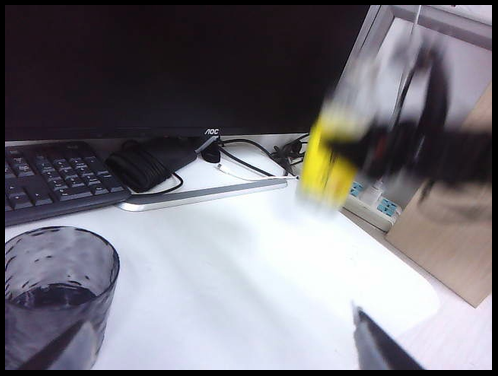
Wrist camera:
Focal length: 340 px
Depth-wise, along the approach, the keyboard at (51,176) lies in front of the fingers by thirty centimetres.
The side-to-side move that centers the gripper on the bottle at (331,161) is nine centimetres to the right.
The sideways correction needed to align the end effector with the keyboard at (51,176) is twenty-three centimetres to the left.
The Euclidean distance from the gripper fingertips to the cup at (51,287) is twenty-one centimetres.
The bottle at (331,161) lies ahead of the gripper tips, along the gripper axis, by twenty-six centimetres.
